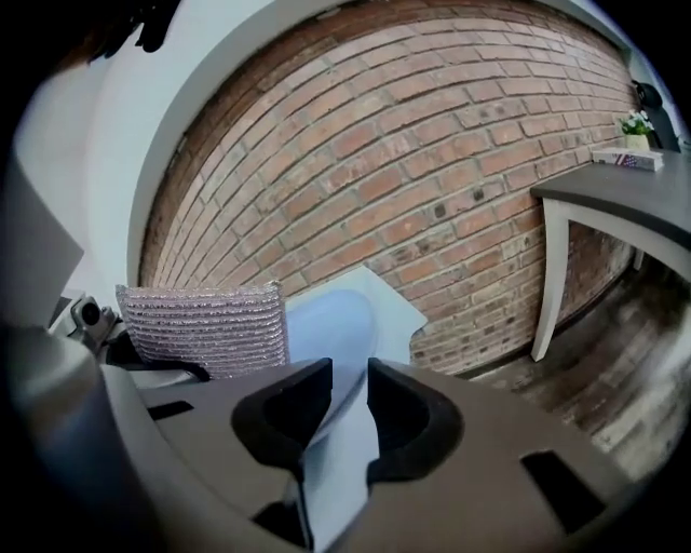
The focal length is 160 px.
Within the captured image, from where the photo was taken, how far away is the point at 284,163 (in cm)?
34.2

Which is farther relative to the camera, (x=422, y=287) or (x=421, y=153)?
(x=422, y=287)

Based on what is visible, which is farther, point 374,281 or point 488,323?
point 488,323

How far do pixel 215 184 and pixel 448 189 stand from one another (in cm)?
65.5

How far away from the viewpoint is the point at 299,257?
45.3cm

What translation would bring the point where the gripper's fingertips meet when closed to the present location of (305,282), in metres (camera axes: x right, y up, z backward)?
(-0.124, 0.040, -0.382)

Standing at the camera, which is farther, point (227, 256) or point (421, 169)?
point (227, 256)

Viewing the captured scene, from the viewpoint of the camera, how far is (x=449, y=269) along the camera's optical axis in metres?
0.399

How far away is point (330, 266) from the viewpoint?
1.477ft

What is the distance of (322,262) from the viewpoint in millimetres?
450

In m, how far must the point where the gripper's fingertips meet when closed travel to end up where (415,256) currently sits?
0.361

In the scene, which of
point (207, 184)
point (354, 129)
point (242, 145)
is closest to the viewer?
point (354, 129)

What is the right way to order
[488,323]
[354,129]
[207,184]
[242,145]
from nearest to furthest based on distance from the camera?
[354,129] < [242,145] < [207,184] < [488,323]

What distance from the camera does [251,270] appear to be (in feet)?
1.652

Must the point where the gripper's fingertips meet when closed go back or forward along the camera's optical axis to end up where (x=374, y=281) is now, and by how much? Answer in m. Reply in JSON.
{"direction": "forward", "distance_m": 0.289}

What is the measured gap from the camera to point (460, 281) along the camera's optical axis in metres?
0.408

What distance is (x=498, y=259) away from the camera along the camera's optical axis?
0.359m

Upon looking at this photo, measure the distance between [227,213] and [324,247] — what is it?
13.33 inches

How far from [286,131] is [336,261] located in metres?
0.362

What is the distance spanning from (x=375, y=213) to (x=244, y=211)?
373mm

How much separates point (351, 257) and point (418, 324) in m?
0.280

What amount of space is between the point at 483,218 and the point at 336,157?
0.385 m

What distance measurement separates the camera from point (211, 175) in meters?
0.372

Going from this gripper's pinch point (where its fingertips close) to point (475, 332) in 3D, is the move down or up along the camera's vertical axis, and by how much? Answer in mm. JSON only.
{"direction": "down", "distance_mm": 140}

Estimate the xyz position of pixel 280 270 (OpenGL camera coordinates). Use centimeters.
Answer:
(-21.0, 2.4, -48.4)

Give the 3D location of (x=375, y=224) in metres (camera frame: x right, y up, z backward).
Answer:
(0.066, 0.131, -0.381)

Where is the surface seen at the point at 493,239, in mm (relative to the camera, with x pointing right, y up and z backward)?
(384, 103, -339)
